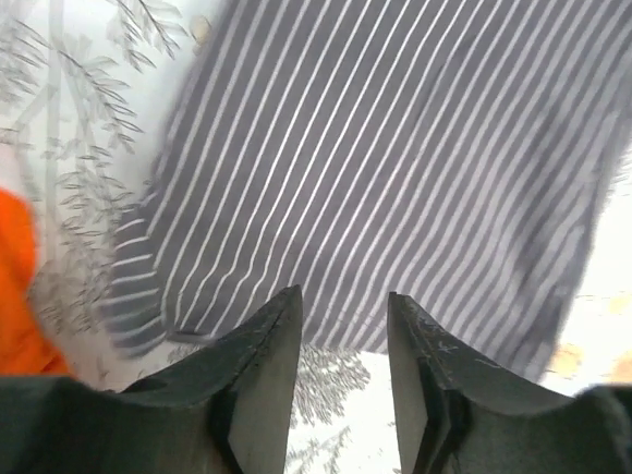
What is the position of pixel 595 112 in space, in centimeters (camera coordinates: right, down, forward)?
(12.3, -5.5, 19.7)

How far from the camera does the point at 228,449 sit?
0.215 ft

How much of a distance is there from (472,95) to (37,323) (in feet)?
0.663

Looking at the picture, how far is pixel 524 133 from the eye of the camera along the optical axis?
0.196 metres

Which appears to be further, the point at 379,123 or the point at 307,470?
the point at 307,470

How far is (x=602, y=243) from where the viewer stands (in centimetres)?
21.1

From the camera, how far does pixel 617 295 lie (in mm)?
219

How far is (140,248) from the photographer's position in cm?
19.5

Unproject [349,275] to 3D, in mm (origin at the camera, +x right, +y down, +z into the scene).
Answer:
(15, 17, 205)

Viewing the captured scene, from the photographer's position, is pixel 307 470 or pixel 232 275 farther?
pixel 307 470

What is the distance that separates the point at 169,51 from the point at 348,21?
6.8 centimetres

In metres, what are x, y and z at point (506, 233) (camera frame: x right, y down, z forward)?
(0.087, -0.001, 0.206)

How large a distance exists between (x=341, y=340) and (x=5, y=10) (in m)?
0.178

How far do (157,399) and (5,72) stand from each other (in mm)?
163

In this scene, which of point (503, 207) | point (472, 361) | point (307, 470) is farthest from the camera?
point (307, 470)

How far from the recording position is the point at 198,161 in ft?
0.619

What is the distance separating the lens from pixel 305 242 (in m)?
0.200

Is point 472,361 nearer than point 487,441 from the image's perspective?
No

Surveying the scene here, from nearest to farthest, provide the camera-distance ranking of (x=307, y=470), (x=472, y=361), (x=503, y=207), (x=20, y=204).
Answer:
(x=472, y=361)
(x=20, y=204)
(x=503, y=207)
(x=307, y=470)

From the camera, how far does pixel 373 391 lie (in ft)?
0.721

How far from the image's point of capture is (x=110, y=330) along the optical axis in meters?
0.202

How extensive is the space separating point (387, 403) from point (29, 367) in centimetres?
14.9

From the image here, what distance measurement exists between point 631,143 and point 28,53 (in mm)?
248
